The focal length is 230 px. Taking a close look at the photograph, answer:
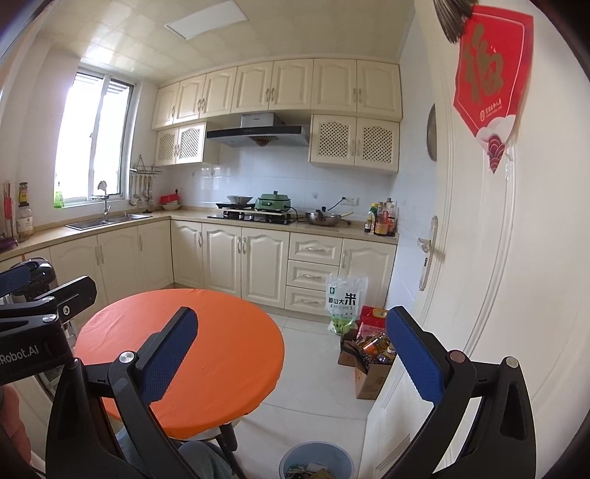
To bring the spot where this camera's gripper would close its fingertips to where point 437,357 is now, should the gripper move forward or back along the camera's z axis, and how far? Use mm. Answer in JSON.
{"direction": "back", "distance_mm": 60}

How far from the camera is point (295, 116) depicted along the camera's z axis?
1874 millimetres

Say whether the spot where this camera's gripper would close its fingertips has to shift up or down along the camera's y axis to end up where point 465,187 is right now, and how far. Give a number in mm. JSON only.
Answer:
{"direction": "up", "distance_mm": 167}

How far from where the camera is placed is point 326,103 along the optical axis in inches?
64.43

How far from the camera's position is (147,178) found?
224.3 centimetres

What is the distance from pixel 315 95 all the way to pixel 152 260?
7.004 feet

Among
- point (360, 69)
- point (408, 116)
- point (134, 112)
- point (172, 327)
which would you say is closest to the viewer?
point (172, 327)

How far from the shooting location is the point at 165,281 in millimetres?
2128

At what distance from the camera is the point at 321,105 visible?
1.650 m

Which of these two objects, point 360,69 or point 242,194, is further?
point 242,194

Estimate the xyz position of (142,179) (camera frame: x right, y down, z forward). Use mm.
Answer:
(-1718, -730, 2174)

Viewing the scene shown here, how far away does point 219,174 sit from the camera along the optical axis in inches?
96.73

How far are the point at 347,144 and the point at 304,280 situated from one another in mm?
1182

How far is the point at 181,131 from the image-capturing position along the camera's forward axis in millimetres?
2143

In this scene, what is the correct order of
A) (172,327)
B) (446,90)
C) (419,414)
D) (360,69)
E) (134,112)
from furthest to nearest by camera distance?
1. (134,112)
2. (360,69)
3. (446,90)
4. (419,414)
5. (172,327)

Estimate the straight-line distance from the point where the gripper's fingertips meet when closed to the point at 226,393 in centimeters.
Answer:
34.2

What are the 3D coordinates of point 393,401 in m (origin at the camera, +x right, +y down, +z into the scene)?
(0.391, 0.608, 0.646)

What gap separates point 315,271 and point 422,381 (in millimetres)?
1733

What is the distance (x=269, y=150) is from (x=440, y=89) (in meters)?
1.958

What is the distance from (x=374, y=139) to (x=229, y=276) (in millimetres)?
1746

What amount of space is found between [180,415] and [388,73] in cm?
233.3

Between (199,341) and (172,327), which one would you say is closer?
(172,327)

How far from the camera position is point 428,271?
61.4 centimetres

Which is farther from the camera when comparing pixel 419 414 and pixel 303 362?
pixel 303 362

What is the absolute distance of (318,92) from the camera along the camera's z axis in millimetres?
1632

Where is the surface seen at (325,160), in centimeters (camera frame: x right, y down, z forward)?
(29.1, -67.8, 180.7)

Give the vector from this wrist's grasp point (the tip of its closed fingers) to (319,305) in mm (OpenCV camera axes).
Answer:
(238, 490, 1714)
